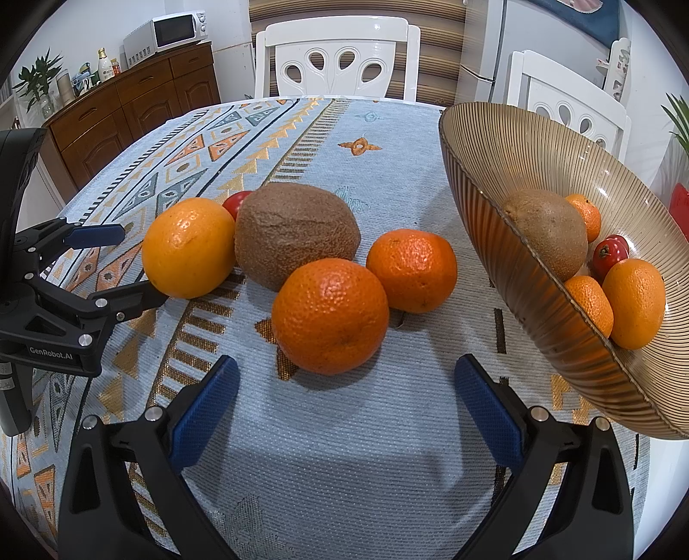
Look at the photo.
- farther from camera (the surface at x=463, y=287 vs the surface at x=382, y=276): surface at x=463, y=287
- farther from camera (the surface at x=329, y=380 vs the surface at x=229, y=79): surface at x=229, y=79
- farther from camera (the surface at x=395, y=343 vs the surface at x=418, y=449): surface at x=395, y=343
- true distance the surface at x=168, y=273 to the surface at x=382, y=276 (mm): 98
- the surface at x=168, y=273 range from camera (mm): 104
- real distance the surface at x=395, y=343 to the surface at x=229, y=79 (mm): 2059
- straight-line distance the surface at x=329, y=380 to the surface at x=418, y=449 (mm): 50
